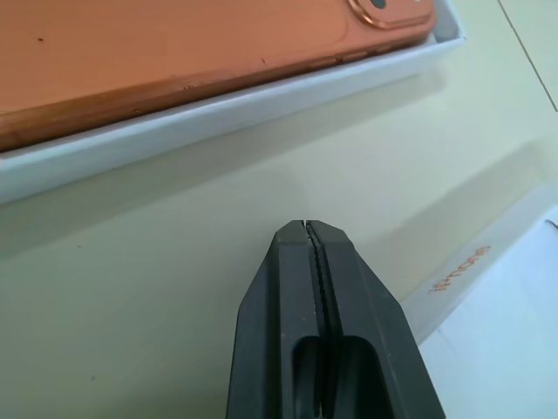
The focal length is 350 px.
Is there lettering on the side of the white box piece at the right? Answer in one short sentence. Yes, there is orange lettering on its side.
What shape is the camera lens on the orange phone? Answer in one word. Round
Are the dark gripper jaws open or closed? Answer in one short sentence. The gripper jaws are closed.
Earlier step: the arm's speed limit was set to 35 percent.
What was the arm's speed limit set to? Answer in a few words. 35 percent
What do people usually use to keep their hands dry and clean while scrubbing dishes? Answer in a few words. Rubber gloves
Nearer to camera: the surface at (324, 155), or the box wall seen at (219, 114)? the box wall seen at (219, 114)
